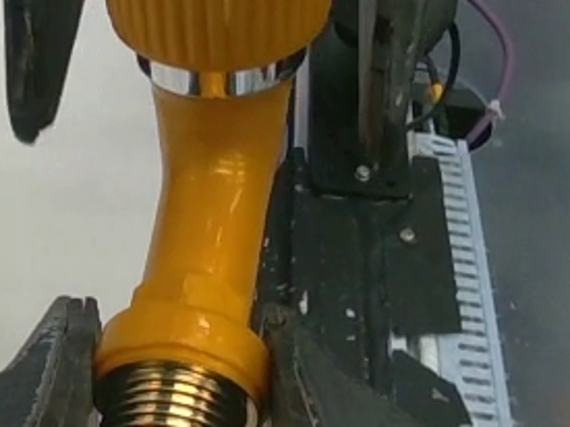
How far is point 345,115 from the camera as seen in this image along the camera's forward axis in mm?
587

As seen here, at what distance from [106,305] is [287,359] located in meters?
0.375

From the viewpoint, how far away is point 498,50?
69.7 centimetres

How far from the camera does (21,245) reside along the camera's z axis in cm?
48.5

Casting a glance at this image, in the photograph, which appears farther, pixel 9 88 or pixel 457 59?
pixel 457 59

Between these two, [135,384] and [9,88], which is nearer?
[135,384]

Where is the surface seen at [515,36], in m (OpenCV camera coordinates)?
(0.194, -0.151, 0.717)

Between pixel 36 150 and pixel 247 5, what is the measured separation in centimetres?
44.9

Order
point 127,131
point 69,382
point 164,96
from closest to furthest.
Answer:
point 69,382
point 164,96
point 127,131

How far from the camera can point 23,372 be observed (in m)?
0.101

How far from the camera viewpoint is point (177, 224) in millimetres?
130

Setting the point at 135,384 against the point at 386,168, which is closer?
the point at 135,384

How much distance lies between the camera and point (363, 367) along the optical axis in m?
0.476

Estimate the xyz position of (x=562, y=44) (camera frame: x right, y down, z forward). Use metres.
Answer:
(0.234, -0.144, 0.720)

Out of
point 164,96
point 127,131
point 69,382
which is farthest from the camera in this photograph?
point 127,131

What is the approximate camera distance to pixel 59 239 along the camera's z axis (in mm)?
493

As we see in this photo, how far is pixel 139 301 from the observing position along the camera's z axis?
0.120 meters

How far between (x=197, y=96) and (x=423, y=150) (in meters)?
0.485

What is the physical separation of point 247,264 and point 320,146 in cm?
44.3

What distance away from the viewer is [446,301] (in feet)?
1.687

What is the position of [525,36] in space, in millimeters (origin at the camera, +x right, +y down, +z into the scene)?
(203, -151, 720)

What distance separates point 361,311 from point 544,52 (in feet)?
1.091
